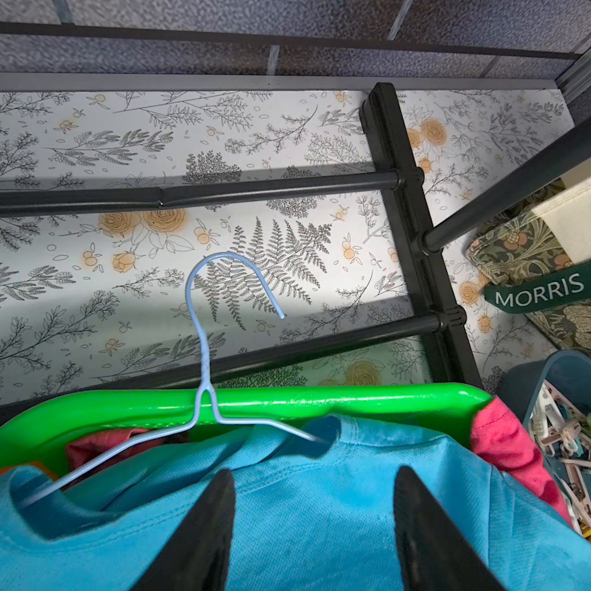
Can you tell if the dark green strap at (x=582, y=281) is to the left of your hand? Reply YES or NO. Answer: NO.
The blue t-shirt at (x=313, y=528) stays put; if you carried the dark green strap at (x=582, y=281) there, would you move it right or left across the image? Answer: left
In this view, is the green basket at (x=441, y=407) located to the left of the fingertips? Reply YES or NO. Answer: NO.
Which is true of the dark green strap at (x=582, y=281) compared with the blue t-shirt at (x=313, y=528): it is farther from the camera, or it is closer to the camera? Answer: farther
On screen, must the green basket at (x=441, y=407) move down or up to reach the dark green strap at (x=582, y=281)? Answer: up
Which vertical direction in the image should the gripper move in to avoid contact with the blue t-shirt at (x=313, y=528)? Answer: up
